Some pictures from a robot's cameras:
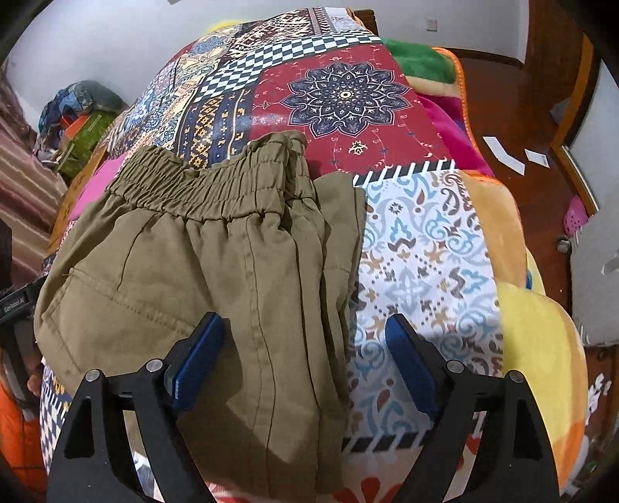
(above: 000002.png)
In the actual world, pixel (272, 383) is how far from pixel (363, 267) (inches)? 2.9 inches
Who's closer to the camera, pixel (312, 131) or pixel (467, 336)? pixel (467, 336)
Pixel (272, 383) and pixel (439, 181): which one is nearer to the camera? pixel (272, 383)
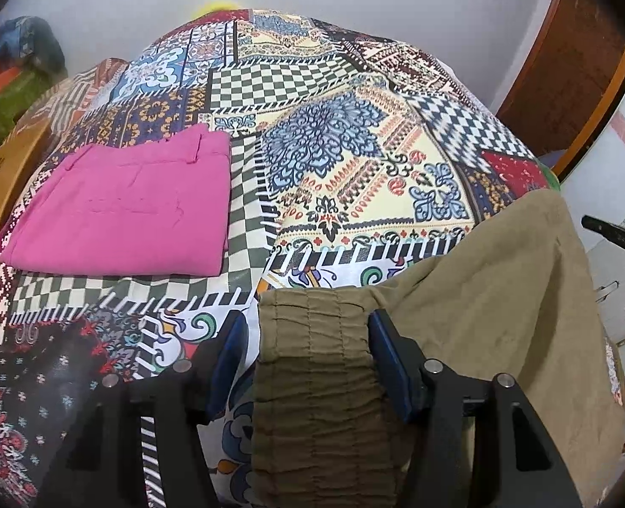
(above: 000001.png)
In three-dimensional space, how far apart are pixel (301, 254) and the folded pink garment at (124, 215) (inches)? 5.5 inches
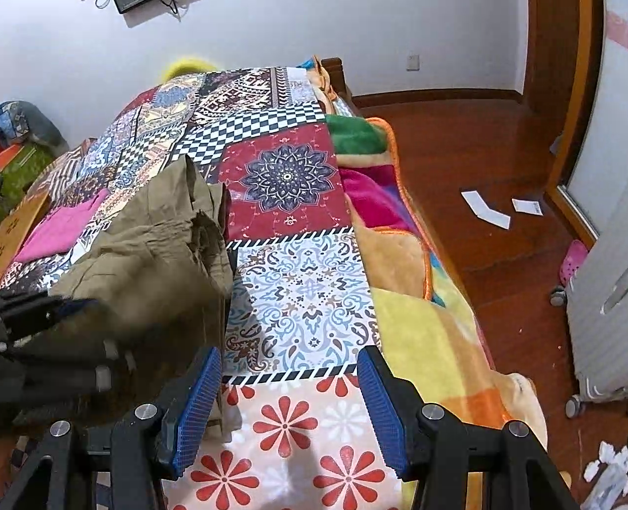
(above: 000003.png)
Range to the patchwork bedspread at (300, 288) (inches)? 10.4 inches
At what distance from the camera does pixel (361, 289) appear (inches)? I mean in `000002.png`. 4.6 inches
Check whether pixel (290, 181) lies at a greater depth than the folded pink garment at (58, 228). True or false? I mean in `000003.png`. false
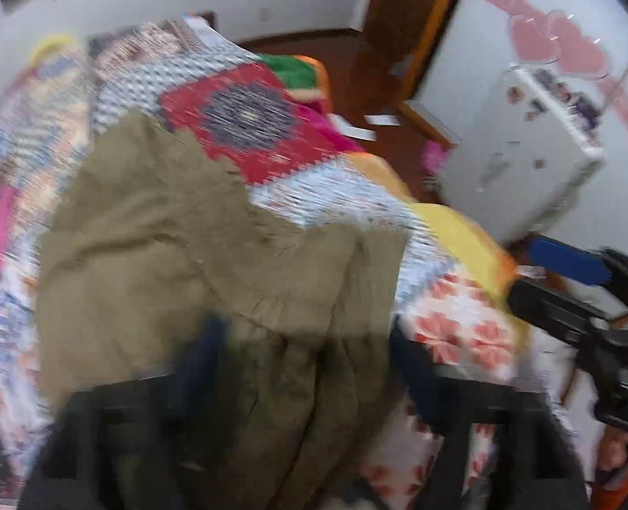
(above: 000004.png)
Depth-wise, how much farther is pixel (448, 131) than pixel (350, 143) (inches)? 27.6 inches
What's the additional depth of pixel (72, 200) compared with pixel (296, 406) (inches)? 1.8 inches
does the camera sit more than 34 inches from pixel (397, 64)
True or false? true
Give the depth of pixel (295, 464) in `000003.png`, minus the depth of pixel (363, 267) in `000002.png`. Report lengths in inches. 1.2 inches
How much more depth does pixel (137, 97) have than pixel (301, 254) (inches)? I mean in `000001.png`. 4.6 inches
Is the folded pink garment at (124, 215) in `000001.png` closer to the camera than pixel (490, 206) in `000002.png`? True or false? false
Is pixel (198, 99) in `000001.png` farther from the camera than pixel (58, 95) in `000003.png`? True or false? false
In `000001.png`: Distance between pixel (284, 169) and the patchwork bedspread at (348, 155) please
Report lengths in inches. 2.1 inches
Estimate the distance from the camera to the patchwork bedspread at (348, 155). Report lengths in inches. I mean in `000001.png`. 7.0 inches
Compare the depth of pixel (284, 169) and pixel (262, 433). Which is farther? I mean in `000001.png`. pixel (284, 169)
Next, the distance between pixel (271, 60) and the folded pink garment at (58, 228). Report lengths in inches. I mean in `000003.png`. 54.0 inches
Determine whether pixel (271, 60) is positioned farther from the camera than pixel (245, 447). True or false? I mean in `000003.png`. true
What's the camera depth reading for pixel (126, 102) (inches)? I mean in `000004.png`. 10.0 inches
